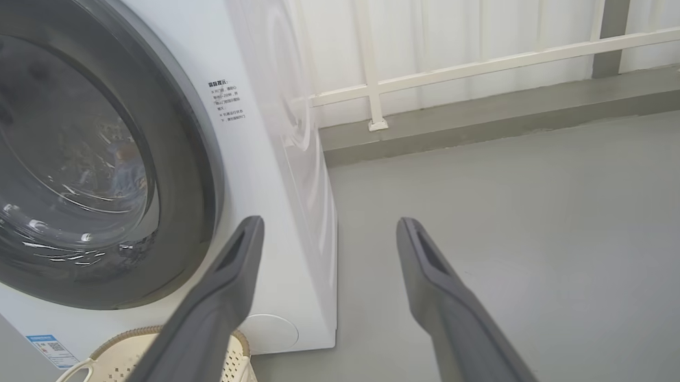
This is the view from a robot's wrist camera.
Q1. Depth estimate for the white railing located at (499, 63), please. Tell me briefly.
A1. Looks like 49.6 inches.

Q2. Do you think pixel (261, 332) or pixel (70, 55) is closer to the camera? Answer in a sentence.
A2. Pixel (70, 55) is the nearer one.

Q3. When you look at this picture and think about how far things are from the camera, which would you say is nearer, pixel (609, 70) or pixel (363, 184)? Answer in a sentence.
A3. That would be pixel (363, 184).

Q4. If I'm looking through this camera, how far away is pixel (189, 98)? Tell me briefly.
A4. Looks like 13.8 inches.

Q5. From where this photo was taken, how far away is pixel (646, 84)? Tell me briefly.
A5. 48.3 inches or so.

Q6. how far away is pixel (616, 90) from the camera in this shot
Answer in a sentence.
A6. Pixel (616, 90) sits about 48.4 inches away.

